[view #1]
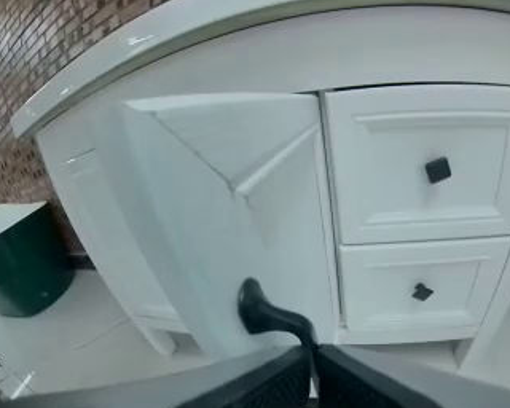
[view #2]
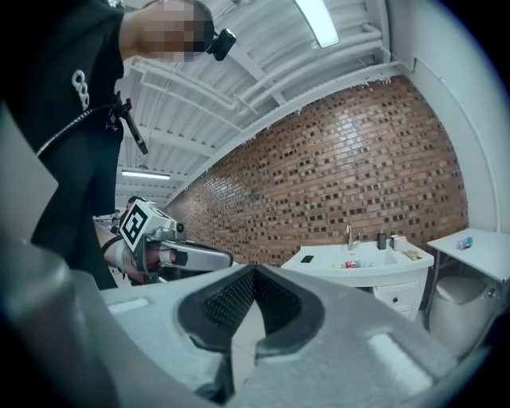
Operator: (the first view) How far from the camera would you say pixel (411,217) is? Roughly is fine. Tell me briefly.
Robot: The camera is separated from pixel (411,217) by 29 cm.
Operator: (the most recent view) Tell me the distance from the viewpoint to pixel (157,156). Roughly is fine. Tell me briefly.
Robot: Pixel (157,156) sits 234 cm from the camera.
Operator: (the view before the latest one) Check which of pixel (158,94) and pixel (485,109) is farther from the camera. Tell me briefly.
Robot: Of the pair pixel (158,94) and pixel (485,109), the one farther out is pixel (158,94).
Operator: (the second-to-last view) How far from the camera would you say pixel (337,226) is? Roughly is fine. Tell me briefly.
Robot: Pixel (337,226) lies at roughly 34 cm from the camera.
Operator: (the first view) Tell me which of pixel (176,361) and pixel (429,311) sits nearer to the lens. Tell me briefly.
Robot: Of pixel (176,361) and pixel (429,311), the shallower in depth is pixel (429,311).
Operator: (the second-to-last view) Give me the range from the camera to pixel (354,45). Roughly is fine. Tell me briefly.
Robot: The depth of pixel (354,45) is 23 cm.
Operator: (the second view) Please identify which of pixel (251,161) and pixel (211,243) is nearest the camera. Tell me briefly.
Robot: Looking at pixel (251,161) and pixel (211,243), what sits nearer the lens is pixel (251,161).
